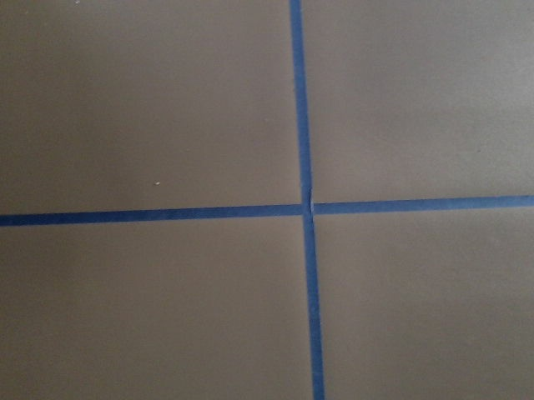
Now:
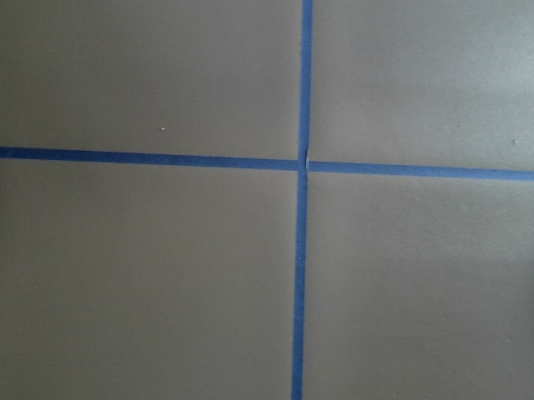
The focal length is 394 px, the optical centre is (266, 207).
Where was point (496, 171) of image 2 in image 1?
[528, 196]
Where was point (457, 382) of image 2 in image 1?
out of view
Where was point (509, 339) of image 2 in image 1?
out of view
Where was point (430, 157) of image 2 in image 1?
[450, 187]
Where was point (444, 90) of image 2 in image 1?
[459, 112]
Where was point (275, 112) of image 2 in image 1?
[274, 155]
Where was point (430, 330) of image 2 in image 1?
[467, 382]
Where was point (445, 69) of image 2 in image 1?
[457, 89]
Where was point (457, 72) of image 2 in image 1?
[472, 91]
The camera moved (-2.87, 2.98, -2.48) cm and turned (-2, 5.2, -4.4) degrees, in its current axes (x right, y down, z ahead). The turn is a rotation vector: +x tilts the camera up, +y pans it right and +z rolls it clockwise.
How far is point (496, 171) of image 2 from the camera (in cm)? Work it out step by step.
Same point in image 1: (528, 196)
Lens distortion: small
Corrected for the turn = (528, 196) rotated by (2, -5.2, 4.4) degrees = (480, 201)
Shift in y = 201 - 171 = 30 px
Pixels from centre = 201 - 207 = -6 px
Depth = (focal length × move down - pixels from centre × move ahead) / shift = (394 × 2.98 - (-6) × (-2.48)) / 30 = (1174.12 - 14.88) / 30 = 1159.24 / 30 = 38.6 cm
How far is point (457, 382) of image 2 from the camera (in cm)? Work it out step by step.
Same point in image 1: out of view, so can't triangulate
Estimated depth ≈ 37.4 cm
